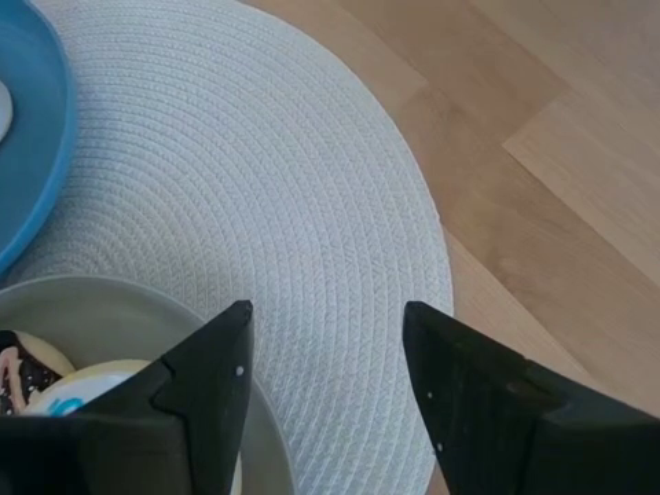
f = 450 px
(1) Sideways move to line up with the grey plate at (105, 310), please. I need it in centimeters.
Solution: left: 9.8 cm
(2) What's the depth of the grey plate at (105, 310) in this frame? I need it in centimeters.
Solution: 20.0 cm
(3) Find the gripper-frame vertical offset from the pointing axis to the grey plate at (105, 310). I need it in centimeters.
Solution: down: 4.0 cm
